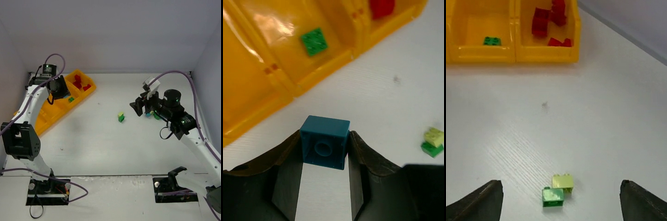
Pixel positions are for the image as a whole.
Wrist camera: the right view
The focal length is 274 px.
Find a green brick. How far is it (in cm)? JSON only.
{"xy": [552, 197], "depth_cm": 39.8}
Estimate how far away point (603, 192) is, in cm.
43.9
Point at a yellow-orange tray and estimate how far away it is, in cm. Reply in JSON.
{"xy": [480, 55], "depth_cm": 50.8}
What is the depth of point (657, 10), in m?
0.55
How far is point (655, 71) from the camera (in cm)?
56.3
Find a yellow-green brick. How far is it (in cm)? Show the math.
Location: (562, 182)
Opposite edges: (551, 184), (573, 184)
Size in the image = 573 - 551 = 22 px
Physical size ≈ 3.2 cm
Distance from the camera = focal length × physical size / size in the image = 274 × 3.2 / 22 = 39.9 cm
